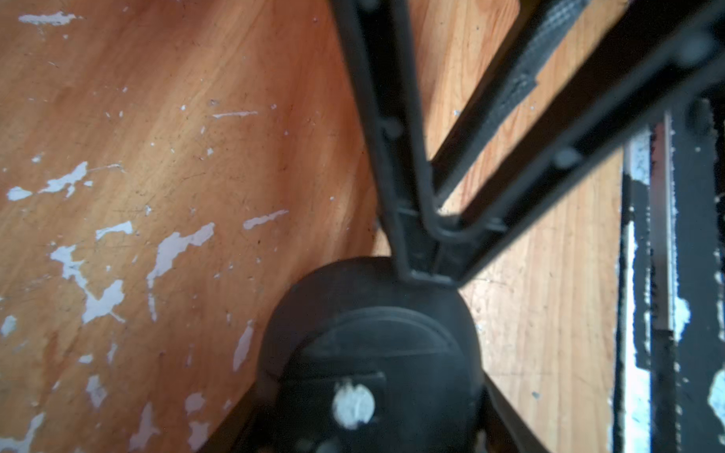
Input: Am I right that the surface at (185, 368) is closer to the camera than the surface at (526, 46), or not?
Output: No
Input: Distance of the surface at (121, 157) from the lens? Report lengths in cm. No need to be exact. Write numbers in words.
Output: Twelve centimetres
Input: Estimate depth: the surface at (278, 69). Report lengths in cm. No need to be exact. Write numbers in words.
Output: Thirteen centimetres
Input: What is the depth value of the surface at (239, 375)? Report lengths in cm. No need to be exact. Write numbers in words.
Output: Ten centimetres
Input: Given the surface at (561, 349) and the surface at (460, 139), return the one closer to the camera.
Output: The surface at (460, 139)
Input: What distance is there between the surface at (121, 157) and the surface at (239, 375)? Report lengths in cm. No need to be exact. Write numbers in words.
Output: Ten centimetres
